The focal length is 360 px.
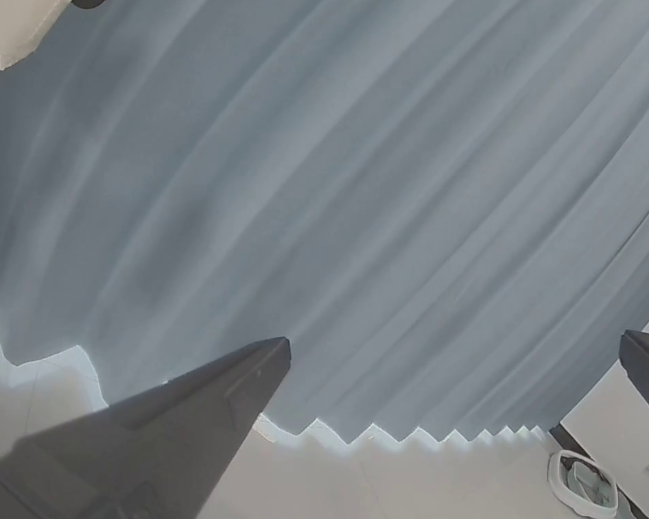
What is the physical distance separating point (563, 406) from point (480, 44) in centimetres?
186.5

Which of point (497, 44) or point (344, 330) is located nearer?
point (497, 44)

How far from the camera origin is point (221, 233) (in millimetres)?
500

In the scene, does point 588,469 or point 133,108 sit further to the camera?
point 588,469

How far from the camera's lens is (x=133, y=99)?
14.59 inches

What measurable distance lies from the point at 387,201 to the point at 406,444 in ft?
3.060

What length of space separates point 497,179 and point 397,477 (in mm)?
909

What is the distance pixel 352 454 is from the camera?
3.311 feet

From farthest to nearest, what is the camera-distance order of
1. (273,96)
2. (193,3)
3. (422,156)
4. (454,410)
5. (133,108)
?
(454,410)
(422,156)
(273,96)
(133,108)
(193,3)

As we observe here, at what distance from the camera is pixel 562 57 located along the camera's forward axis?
17.55 inches

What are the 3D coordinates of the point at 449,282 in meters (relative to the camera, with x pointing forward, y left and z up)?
(0.696, -0.245, -0.052)

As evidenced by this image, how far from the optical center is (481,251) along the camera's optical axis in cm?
68.1

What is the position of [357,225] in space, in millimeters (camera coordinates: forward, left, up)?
(595, -53, 56)

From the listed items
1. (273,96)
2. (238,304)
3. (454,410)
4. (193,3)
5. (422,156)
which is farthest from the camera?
(454,410)

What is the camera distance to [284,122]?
1.452 feet

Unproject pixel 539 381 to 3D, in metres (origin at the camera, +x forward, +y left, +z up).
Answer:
(1.187, -0.765, -0.507)

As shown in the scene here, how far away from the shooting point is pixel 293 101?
438mm

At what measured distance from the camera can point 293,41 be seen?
433 mm

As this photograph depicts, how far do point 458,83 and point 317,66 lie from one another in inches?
9.38

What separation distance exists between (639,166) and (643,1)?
0.447 meters

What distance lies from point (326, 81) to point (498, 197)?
39.7 centimetres

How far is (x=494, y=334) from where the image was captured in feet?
2.919

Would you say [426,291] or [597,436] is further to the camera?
[597,436]
